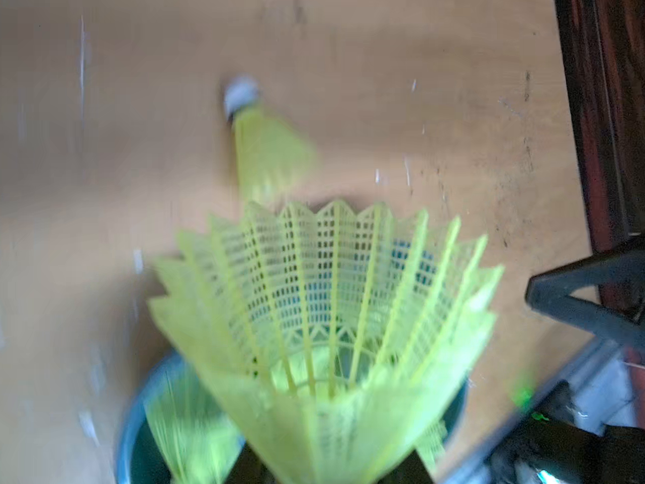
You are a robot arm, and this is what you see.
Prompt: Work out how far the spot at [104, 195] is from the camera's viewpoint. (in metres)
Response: about 0.216 m

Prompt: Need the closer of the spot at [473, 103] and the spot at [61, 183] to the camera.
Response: the spot at [61, 183]

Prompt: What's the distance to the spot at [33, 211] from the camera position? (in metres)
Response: about 0.197 m

